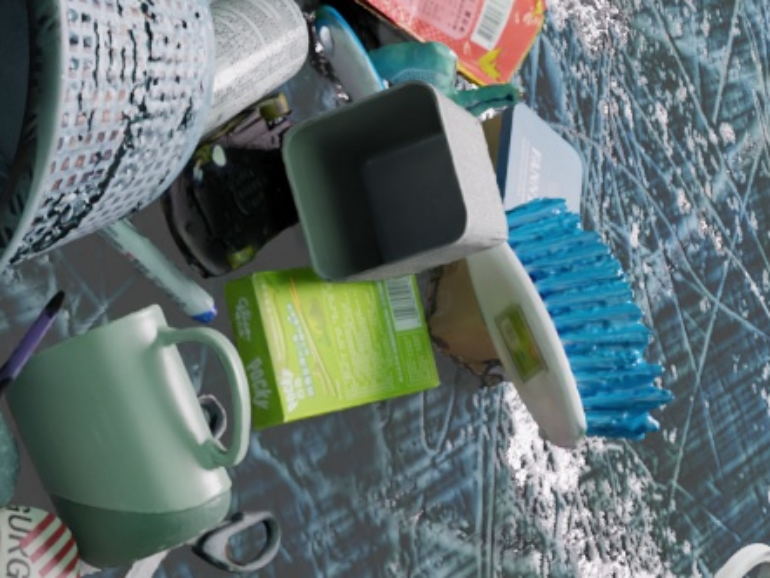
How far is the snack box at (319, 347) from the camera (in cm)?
93.7
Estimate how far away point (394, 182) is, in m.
0.848
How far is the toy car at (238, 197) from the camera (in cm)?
87.8
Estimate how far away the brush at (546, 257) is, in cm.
96.7
